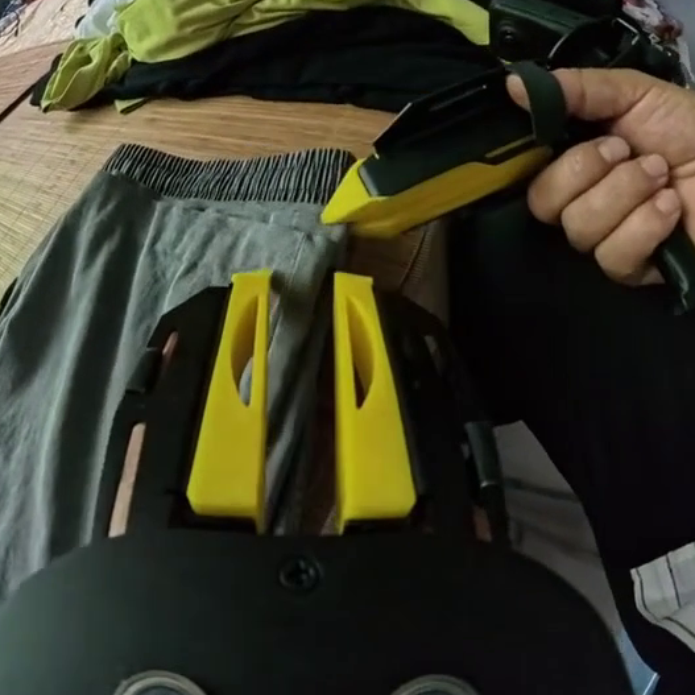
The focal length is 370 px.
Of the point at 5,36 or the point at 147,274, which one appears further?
the point at 5,36

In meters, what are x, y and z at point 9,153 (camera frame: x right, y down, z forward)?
(-0.557, -0.302, 0.390)

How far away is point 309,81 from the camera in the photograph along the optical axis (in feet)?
1.177

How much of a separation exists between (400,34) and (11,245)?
1.820 ft

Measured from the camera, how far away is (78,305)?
0.240 meters

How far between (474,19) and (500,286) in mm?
345

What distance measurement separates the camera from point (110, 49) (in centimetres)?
37.8

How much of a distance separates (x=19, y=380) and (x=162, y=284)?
15.4 centimetres

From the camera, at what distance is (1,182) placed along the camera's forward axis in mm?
366

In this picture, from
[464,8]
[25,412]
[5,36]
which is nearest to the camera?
[25,412]

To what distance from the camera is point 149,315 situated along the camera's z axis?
240 mm

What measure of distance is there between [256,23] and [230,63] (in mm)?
66

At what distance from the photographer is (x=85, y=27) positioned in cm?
38.4

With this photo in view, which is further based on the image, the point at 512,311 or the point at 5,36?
the point at 5,36

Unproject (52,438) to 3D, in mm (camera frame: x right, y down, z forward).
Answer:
(-208, 75, 213)

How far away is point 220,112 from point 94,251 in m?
0.253

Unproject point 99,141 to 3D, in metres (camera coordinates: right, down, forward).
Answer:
(-0.330, -0.268, 0.373)

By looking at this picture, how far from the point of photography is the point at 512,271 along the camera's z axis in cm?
28.4

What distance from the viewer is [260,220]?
0.235 metres

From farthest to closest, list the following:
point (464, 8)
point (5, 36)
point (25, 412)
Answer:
point (5, 36) → point (464, 8) → point (25, 412)

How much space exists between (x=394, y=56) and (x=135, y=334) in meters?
0.414

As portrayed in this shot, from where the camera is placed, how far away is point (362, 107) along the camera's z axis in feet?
1.152

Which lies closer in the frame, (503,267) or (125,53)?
(503,267)
